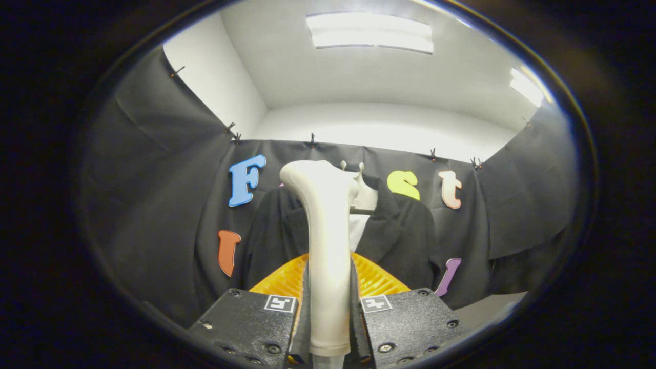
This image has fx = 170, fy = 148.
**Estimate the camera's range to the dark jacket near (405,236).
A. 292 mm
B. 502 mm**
A

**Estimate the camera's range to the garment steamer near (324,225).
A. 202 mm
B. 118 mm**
B

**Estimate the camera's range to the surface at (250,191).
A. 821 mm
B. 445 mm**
A

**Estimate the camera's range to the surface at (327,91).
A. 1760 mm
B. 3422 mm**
A

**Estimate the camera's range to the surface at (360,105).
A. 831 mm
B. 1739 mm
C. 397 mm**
B

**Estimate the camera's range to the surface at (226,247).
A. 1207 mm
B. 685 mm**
B

